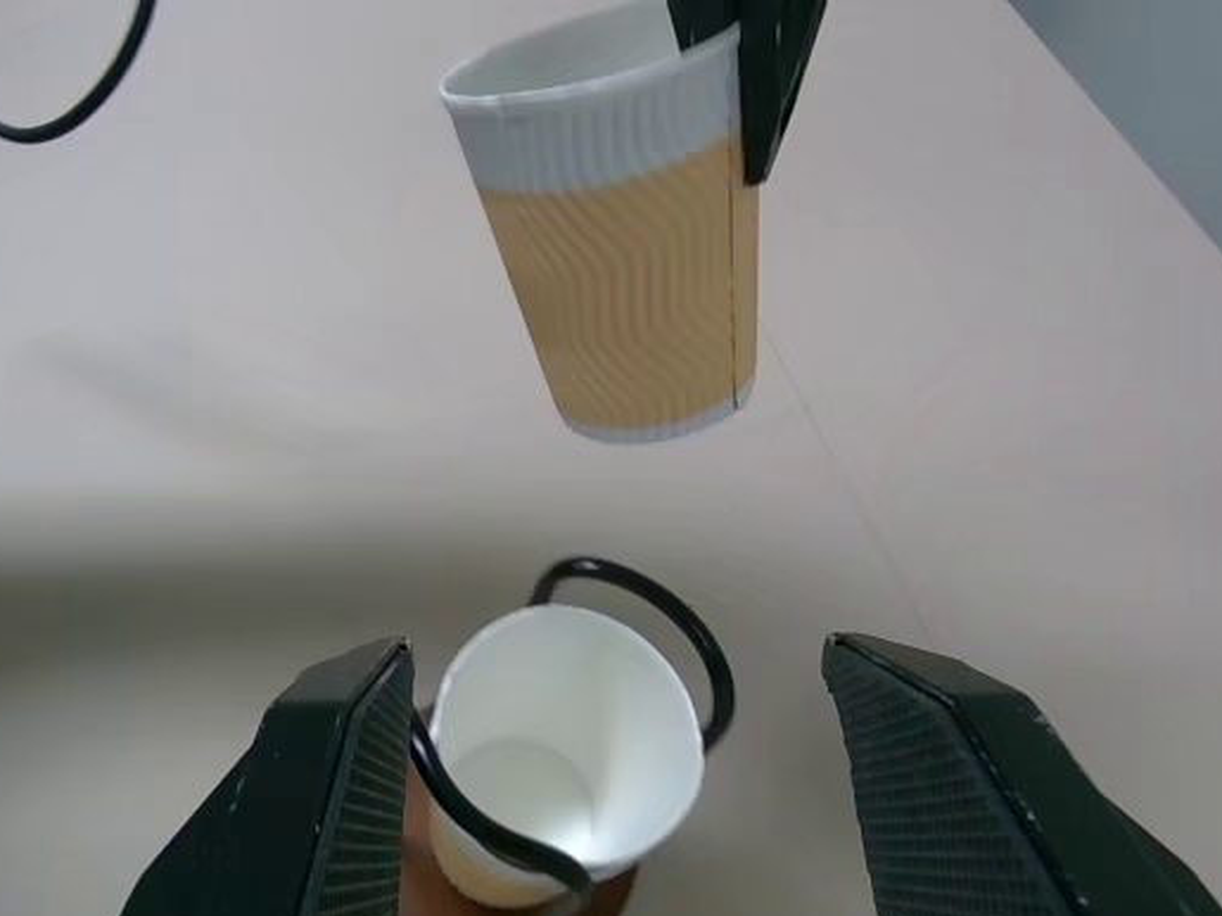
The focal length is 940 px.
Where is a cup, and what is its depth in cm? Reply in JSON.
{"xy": [599, 131], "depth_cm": 18.8}
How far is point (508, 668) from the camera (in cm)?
28.9
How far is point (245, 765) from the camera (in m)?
0.07
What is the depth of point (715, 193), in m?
0.21
